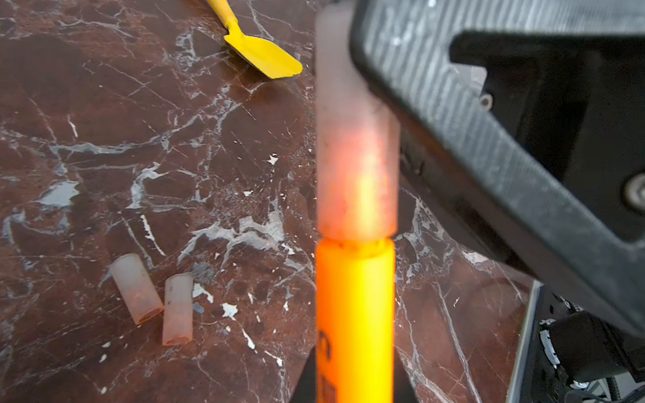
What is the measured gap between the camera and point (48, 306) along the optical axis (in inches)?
7.38

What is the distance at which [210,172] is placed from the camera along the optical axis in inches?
10.98

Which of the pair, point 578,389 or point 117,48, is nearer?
point 117,48

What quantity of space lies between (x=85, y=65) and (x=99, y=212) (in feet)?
0.434

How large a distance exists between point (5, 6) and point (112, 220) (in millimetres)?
196

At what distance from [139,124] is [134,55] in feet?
0.268

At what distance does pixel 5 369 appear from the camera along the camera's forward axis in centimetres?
16.9

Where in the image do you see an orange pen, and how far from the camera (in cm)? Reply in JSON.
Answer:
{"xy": [354, 308], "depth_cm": 5.5}

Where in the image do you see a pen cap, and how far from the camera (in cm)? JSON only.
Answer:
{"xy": [353, 146], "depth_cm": 5.0}

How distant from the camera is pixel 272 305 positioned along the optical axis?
0.798 ft

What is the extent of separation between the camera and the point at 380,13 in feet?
0.144

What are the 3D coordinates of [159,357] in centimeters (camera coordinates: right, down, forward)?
(-9.1, 8.2, 19.7)

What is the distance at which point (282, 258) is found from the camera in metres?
0.267

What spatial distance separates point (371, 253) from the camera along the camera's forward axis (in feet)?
0.177

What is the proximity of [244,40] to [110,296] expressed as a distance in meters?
0.308

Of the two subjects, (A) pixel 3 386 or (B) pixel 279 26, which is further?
(B) pixel 279 26

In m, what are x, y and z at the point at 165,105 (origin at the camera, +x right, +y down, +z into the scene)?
(-0.136, -0.080, 0.294)

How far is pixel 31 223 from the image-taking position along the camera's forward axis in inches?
8.02

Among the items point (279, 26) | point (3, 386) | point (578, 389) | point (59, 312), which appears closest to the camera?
point (3, 386)
